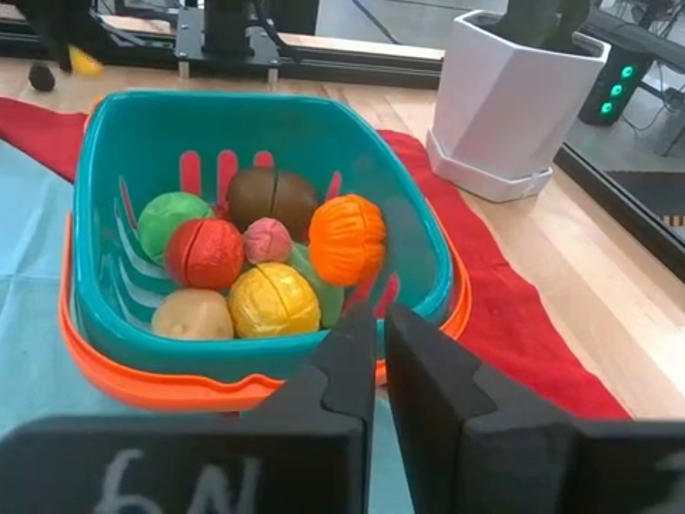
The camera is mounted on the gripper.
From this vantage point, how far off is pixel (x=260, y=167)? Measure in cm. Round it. approx. 34 cm
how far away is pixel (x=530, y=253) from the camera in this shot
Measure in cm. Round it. approx. 40 cm
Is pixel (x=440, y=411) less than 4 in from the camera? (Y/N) Y
